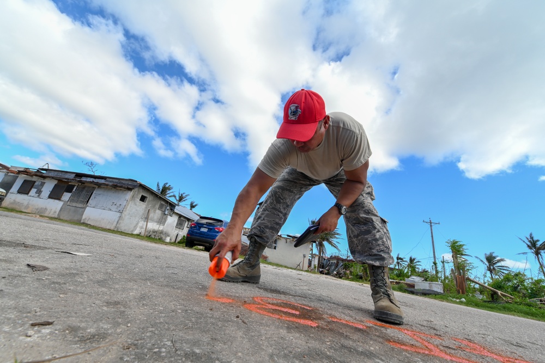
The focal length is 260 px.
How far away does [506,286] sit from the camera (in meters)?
10.9

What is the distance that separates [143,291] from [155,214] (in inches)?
762

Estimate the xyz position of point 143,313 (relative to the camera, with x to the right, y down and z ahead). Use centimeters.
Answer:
(-47, 48, 93)

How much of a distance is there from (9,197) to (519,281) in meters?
28.9

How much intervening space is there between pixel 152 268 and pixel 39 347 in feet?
4.90

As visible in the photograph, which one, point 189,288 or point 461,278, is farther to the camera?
point 461,278

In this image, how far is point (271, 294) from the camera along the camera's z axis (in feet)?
6.32

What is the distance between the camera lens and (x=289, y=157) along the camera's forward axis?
2.03m

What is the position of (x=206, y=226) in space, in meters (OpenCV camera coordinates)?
(-2.92, 2.00, 11.37)

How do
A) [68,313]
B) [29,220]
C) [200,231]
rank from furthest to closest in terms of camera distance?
[200,231] → [29,220] → [68,313]

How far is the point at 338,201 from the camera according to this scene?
2076 millimetres

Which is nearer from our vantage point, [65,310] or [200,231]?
[65,310]

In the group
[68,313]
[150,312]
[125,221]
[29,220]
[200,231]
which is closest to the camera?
[68,313]

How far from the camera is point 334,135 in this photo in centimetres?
195

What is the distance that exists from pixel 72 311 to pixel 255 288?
137cm

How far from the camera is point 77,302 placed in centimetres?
92

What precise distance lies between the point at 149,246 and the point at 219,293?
490cm

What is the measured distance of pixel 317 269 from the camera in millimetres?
26766

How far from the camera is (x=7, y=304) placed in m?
0.79

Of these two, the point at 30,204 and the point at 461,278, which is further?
the point at 30,204

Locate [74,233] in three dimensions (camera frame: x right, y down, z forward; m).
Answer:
(-3.09, 0.82, 4.03)

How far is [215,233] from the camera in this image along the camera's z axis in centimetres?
1112

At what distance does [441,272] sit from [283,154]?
14.6 meters
